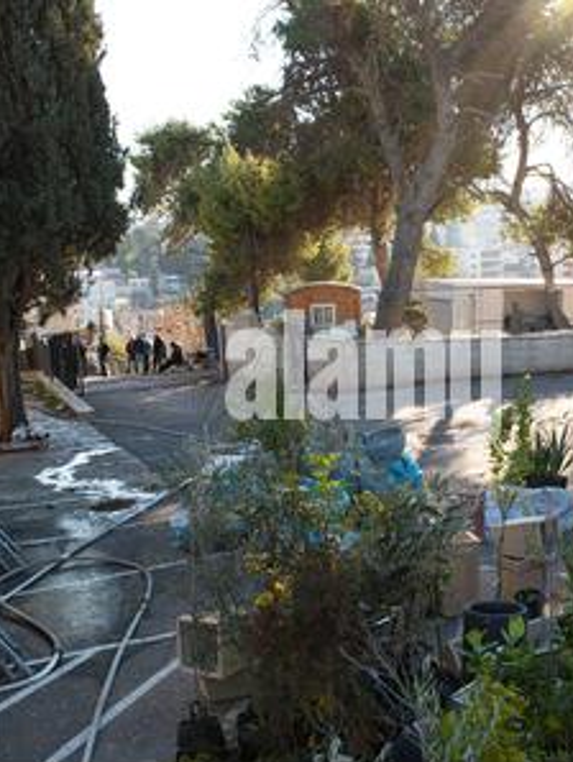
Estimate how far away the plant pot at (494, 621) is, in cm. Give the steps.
Edges: (463, 618), (524, 618)
Physical size: about 30.7 cm
Size in the image = 524 - 463 = 61 px
Focal length: about 1040 px
Depth = focal length * physical size / size in the image = 1040 * 30.7 / 61 = 523.4 cm
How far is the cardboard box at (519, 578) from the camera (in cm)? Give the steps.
Edges: (499, 579), (545, 579)
Physical size: about 29.3 cm
Size in the image = 545 - 499 = 46 px
Depth = focal length * physical size / size in the image = 1040 * 29.3 / 46 = 662.4 cm
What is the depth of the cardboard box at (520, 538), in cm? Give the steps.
Edges: (494, 536), (544, 536)
Physical size: about 32.6 cm
Size in the image = 544 - 494 = 50 px
Depth = focal length * physical size / size in the image = 1040 * 32.6 / 50 = 678.1 cm
